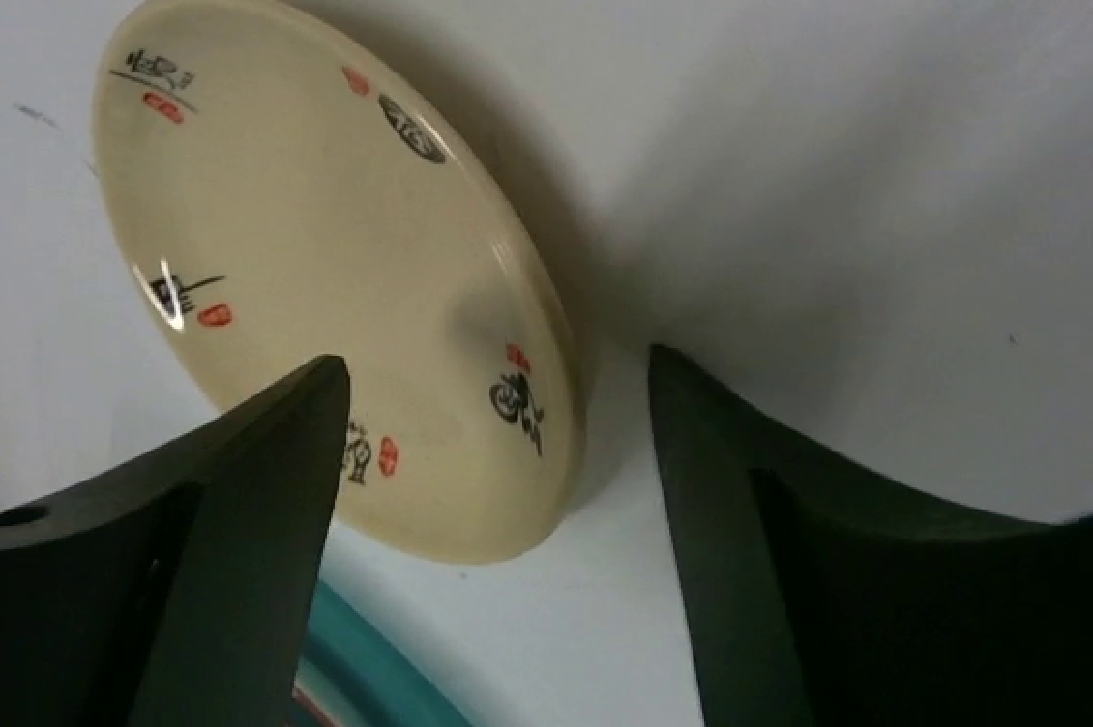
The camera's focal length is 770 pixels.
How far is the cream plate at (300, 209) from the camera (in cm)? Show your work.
Real size: about 14.8 cm
Edges: (136, 10), (543, 539)
Apparent size = sqrt((543 - 136)^2 + (539 - 10)^2) = 667 px
Distance from the camera = focal length * real size / apparent size = 770 * 14.8 / 667 = 17.1 cm
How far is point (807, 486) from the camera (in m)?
0.08
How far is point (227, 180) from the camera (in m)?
0.20
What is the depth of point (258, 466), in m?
0.10
